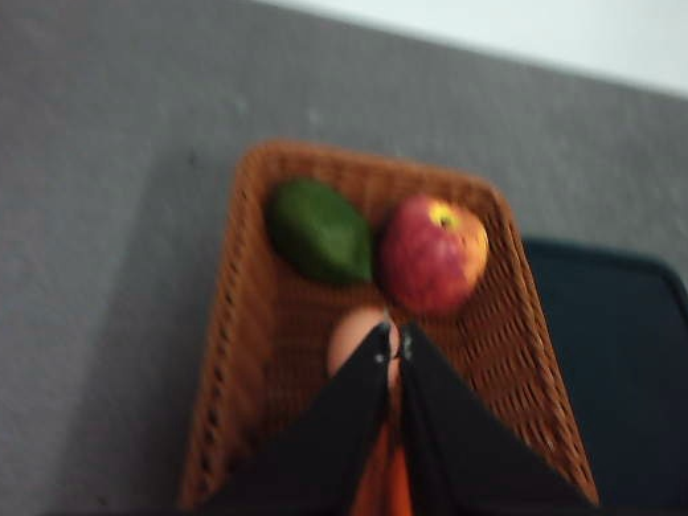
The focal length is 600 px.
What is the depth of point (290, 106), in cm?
54.9
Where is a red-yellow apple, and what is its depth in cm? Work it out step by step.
Position in the image: (431, 252)
Edges: (412, 311), (450, 203)
Apparent size = √((450 - 412)² + (311 - 203)²) = 114 px
True size ≈ 7.5 cm
Distance from the camera = focal length × true size / apparent size = 600 × 7.5 / 114 = 39.5 cm
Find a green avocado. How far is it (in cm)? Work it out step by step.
Position in the image: (320, 234)
Edges: (269, 232), (371, 232)
Apparent size = 371 - 269 = 102 px
True size ≈ 6.6 cm
Distance from the camera = focal length × true size / apparent size = 600 × 6.6 / 102 = 38.8 cm
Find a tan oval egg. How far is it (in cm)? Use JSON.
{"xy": [355, 324], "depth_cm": 34.8}
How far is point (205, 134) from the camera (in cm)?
49.0
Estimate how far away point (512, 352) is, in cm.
37.0
